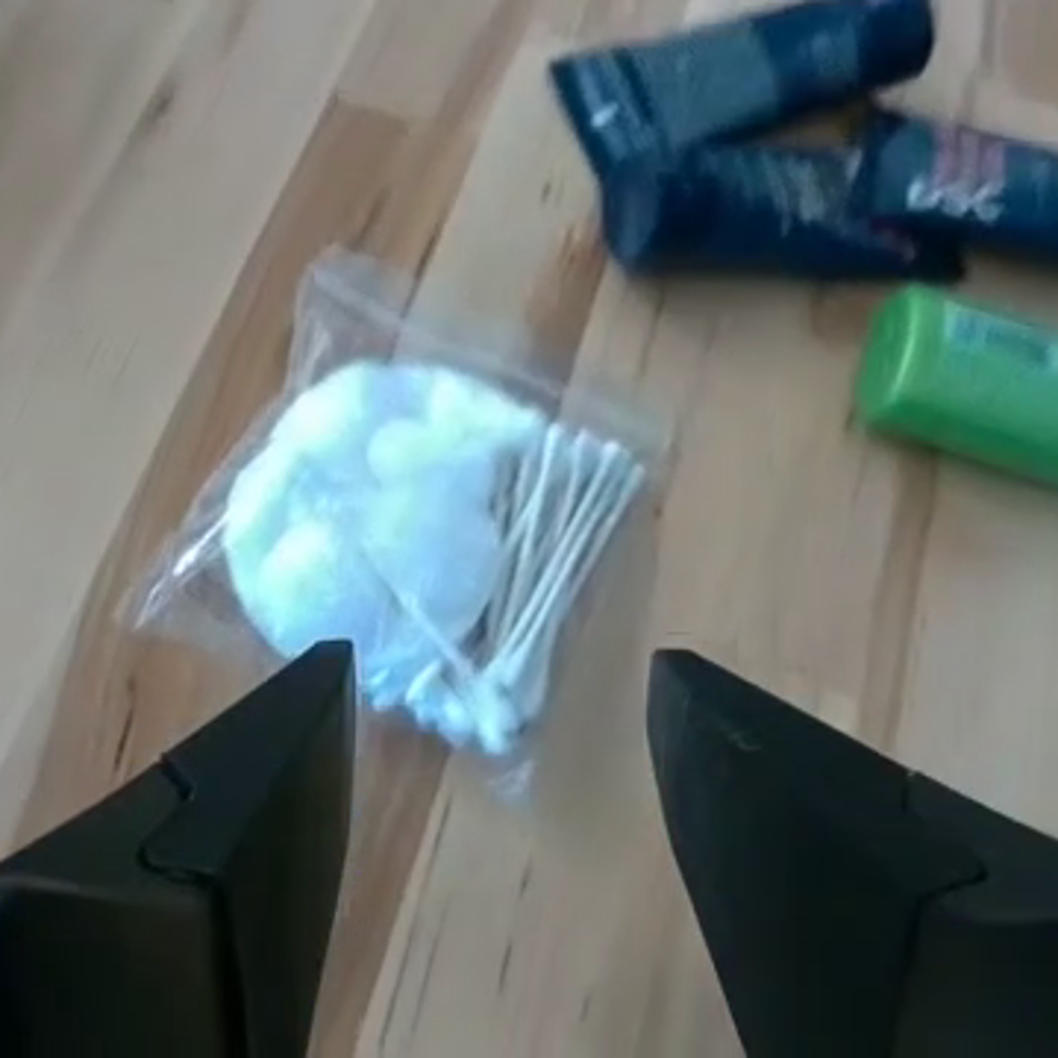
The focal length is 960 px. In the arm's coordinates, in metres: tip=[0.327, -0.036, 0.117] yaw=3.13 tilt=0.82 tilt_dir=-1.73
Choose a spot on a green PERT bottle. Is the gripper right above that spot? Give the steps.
Green PERT bottle: pixel (1012, 395)
Spot straight below the gripper: (387, 840)
Gap right in the image ~ 0.145 m
Gap up in the image ~ 0.100 m
Image right, in the arm's axes = (cos(yaw), sin(yaw)) = (cos(3.13), sin(3.13)) = (-1.000, 0.012)
Image up, in the arm's axes = (-sin(yaw), cos(yaw)) = (-0.012, -1.000)
Move = gap right * image right + gap up * image up = 0.145 * (-1.000, 0.012) + 0.100 * (-0.012, -1.000) = (-0.146, -0.098) m
New position = tip + move = (0.327, -0.036) + (-0.146, -0.098) = (0.181, -0.134) m
Distance to move = sqrt((-0.146)**2 + (-0.098)**2) = 0.176 m
Lined up (within 0.02 m)? 0.176 >= 0.02, so no
